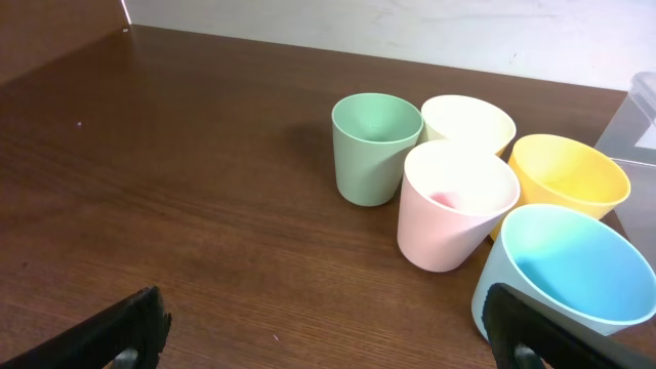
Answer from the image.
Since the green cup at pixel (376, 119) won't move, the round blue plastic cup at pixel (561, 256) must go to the left in the image to meet it.
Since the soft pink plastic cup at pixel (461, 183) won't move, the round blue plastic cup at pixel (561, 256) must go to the left in the image to meet it.
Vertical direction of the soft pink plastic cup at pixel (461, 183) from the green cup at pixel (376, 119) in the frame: down
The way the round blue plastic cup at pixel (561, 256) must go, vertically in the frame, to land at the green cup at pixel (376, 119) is up.
